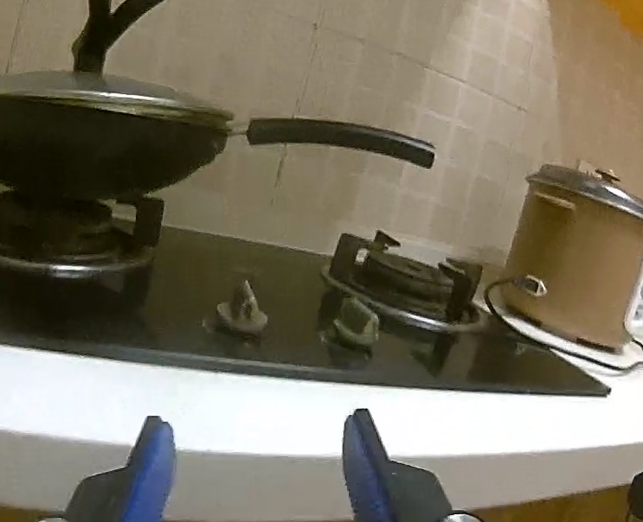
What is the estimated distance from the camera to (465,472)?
1.062 ft

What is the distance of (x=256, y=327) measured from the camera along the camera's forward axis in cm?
39.0

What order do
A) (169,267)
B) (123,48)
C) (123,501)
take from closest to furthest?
(123,501) < (169,267) < (123,48)

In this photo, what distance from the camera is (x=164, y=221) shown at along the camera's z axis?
79.4 centimetres

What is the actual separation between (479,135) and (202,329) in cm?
75.0

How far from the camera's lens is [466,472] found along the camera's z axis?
1.063 feet

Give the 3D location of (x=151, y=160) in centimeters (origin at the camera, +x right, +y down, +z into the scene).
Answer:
(-14.3, -8.7, 43.1)

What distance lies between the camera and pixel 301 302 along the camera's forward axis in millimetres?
528

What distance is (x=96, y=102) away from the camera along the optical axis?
356 mm

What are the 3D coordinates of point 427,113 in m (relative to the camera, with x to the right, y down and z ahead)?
(0.192, -0.262, 0.912)

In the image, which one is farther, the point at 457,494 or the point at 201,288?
the point at 201,288

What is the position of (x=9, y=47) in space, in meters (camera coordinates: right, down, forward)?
(-0.440, -0.323, 0.635)

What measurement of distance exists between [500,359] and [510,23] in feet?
2.350

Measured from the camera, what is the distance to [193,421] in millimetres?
270

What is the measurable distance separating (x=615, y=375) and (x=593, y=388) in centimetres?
14.6

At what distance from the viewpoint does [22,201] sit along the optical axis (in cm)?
44.9

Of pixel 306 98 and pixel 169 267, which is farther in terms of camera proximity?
pixel 306 98

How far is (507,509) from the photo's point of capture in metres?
0.388

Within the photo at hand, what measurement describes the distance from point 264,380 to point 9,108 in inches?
10.83

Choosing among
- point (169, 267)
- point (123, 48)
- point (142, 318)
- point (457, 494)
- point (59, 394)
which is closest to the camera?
point (59, 394)

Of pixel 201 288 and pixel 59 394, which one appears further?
pixel 201 288

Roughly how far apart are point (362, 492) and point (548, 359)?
547 mm

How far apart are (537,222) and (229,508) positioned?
2.230 feet
